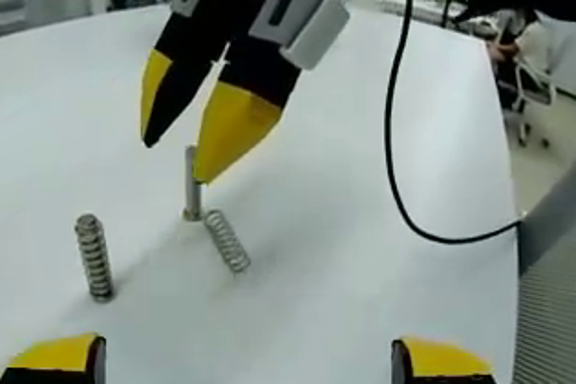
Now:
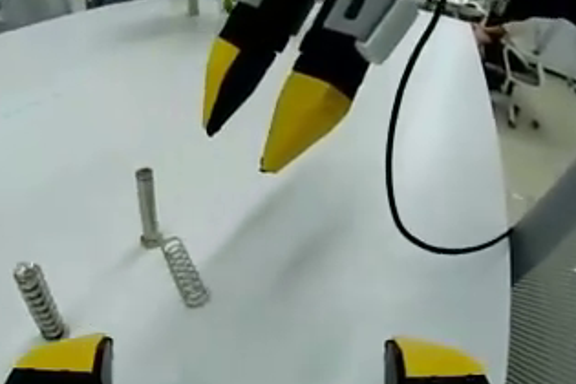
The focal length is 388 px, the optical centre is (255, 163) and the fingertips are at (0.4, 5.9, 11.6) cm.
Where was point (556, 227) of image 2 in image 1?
[560, 221]
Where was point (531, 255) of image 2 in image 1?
[537, 245]
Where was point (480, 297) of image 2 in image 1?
[486, 292]
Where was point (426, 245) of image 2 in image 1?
[438, 235]
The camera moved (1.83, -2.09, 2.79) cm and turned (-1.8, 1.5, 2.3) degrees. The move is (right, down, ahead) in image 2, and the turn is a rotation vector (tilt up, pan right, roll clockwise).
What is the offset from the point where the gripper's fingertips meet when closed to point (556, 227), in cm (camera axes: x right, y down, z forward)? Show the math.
Match in image 1: (560, 221)
Lens distortion: too large to triangulate
Estimated depth ~ 23.7 cm
Right of the camera ~ 24.0 cm
Down from the camera ~ 5.1 cm
Offset = (right, down, depth) - fingertips = (24.0, 5.1, 23.7) - (0.4, 5.9, 11.6) = (23.6, -0.8, 12.1) cm
Would the fingertips close on that exact spot? no
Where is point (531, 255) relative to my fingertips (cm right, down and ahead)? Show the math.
Match in image 1: (537, 245)
Lens distortion: too large to triangulate
Estimated depth ~ 24.9 cm
Right of the camera ~ 22.3 cm
Down from the camera ~ 7.4 cm
Offset = (right, down, depth) - fingertips = (22.3, 7.4, 24.9) - (0.4, 5.9, 11.6) = (21.9, 1.5, 13.3) cm
Would the fingertips close on that exact spot? no
